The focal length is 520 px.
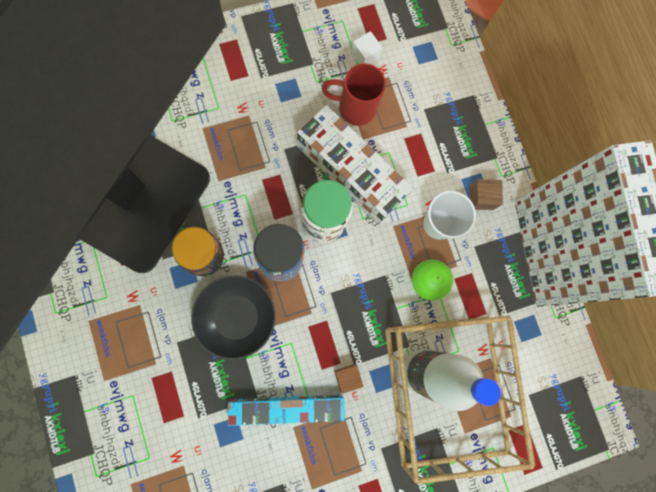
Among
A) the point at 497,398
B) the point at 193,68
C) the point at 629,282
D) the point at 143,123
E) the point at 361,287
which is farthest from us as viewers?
the point at 361,287

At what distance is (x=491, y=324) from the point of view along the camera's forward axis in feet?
2.993

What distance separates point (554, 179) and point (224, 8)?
2.682ft

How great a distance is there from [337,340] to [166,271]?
0.321m

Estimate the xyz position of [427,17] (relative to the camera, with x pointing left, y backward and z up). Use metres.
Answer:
(-0.194, -1.008, 0.446)

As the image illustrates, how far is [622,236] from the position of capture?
0.670 metres

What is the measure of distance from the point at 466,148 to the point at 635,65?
349 millimetres

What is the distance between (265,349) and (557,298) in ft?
1.628

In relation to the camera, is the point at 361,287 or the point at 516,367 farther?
the point at 361,287

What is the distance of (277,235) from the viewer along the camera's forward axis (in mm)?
782

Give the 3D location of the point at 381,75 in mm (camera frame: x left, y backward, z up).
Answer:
(-91, -875, 290)

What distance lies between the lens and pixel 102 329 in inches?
34.39

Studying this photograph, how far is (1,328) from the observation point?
0.697m

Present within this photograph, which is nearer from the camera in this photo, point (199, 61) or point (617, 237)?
point (617, 237)

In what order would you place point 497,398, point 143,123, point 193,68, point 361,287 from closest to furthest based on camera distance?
point 497,398 → point 143,123 → point 193,68 → point 361,287

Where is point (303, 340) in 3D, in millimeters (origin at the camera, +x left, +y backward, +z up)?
(42, -893, -164)

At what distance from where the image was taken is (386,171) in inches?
34.58

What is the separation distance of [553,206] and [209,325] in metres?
0.598

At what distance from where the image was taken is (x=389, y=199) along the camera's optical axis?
2.857 feet

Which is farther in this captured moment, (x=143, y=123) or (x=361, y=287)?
(x=361, y=287)

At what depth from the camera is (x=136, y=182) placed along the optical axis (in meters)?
0.867

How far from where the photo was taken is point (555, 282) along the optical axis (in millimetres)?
853

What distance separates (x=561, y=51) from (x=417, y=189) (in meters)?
0.526
